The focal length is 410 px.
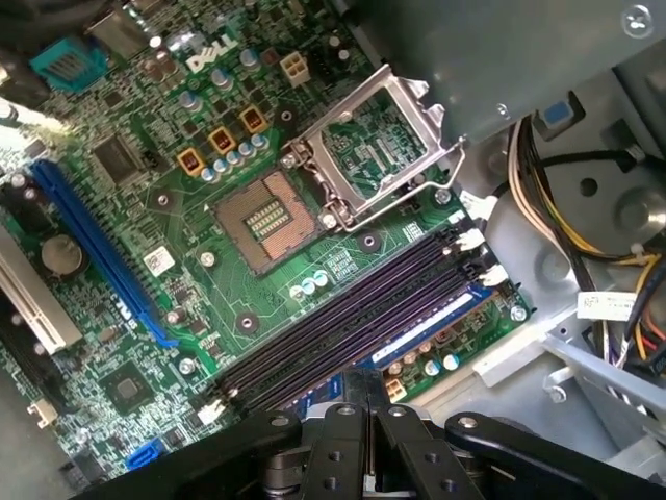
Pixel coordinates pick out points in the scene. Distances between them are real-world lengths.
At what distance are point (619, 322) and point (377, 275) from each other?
124 millimetres

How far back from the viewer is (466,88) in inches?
5.96

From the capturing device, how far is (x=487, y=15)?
117 mm

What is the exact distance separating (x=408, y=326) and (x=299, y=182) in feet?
0.294

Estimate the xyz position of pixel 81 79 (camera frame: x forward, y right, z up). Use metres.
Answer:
(0.198, -0.123, 0.085)

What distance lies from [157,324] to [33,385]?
0.082 meters

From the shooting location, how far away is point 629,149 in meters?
0.213

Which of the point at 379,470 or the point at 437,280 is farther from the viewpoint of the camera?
the point at 437,280

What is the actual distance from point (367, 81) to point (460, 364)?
0.146m

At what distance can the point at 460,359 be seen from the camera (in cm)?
21.4

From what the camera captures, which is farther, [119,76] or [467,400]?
[467,400]

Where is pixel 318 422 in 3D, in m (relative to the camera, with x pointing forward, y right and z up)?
(0.116, -0.004, -0.048)

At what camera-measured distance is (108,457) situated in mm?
216

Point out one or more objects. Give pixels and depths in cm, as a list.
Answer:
- ram (433,322): 18.4 cm

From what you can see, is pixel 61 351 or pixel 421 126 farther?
pixel 61 351

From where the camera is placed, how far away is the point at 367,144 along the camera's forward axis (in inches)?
8.13

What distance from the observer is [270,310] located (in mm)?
212

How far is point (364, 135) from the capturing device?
206 mm
